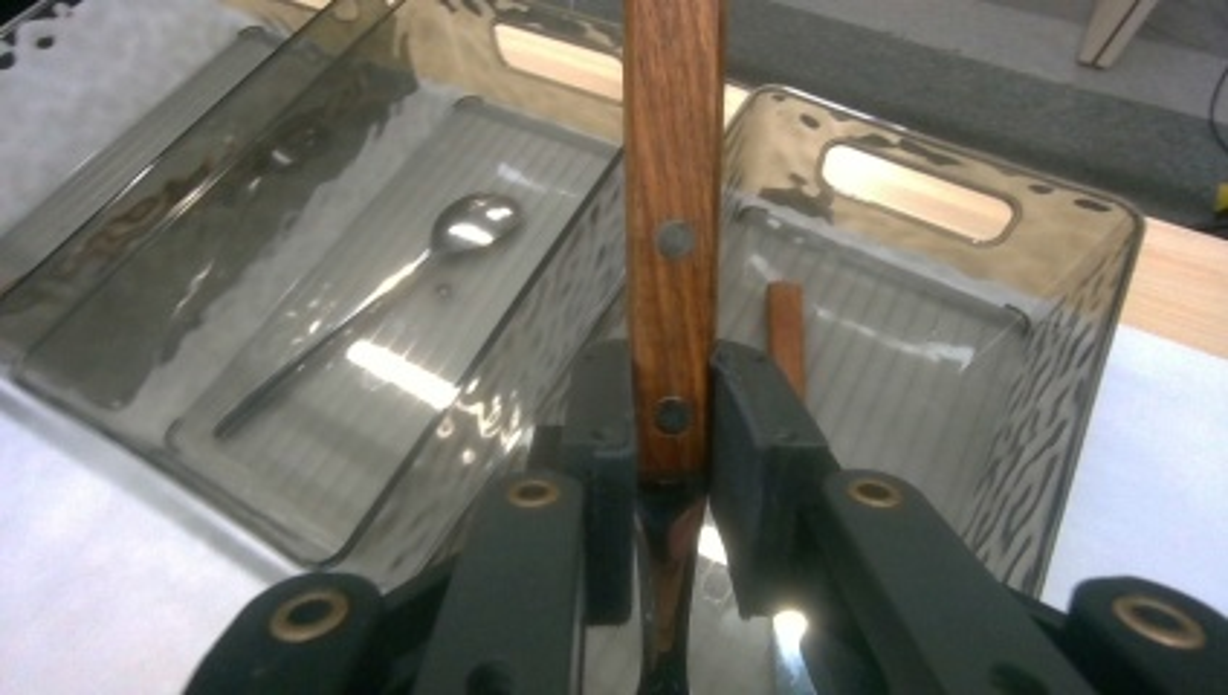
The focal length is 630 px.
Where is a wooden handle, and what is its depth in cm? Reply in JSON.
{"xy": [676, 27], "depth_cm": 7.8}
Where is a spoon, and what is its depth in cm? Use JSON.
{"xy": [485, 215], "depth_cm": 34.1}
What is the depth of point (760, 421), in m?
0.08
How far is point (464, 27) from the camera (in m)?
0.34
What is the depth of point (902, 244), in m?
0.31
